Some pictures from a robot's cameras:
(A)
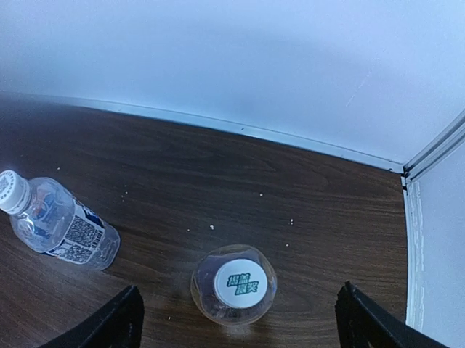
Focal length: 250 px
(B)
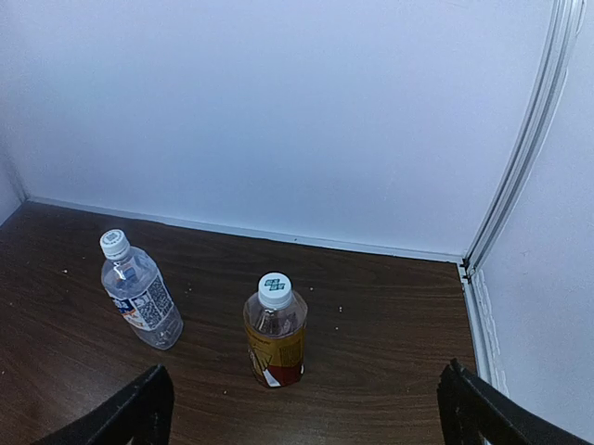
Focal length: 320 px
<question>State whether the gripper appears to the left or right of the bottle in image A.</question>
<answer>Right</answer>
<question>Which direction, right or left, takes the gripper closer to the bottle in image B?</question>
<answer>Left</answer>
